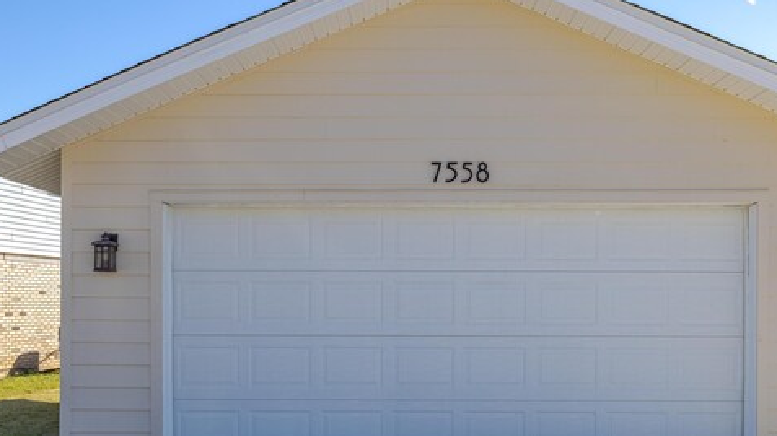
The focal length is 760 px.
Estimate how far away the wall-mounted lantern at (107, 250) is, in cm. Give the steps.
Endpoints: (106, 232), (106, 272)
True size ≈ 34.9 cm
Size in pixels = 272 - 232 = 40 px
Depth = focal length × true size / size in pixels = 760 × 34.9 / 40 = 663.1 cm
